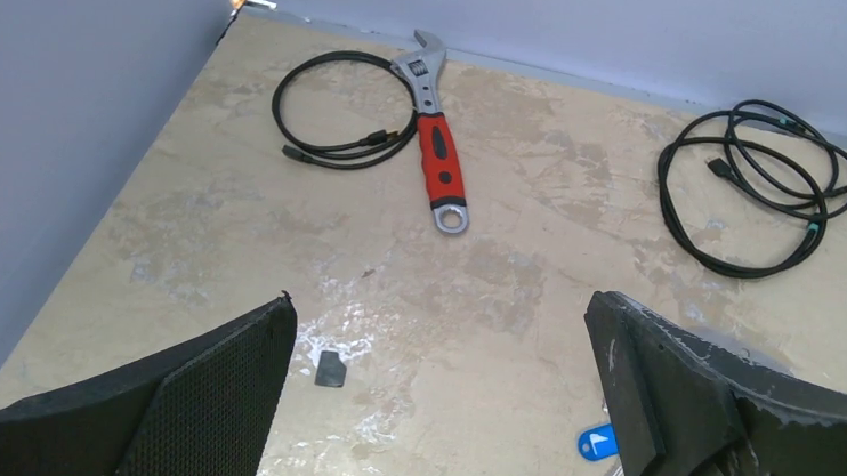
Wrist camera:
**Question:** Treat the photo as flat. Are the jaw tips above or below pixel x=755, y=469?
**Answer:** In the photo, the jaw tips are above pixel x=755, y=469.

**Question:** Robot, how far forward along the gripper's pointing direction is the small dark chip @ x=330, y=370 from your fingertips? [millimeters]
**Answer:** Estimated 89 millimeters.

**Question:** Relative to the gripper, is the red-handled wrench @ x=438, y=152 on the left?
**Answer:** yes

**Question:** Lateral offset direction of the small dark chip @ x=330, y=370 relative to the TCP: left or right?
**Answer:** The answer is left.

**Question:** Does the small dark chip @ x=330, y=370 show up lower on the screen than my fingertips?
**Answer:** Yes.

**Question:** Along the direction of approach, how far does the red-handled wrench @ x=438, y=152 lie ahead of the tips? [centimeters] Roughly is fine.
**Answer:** About 29 centimeters.

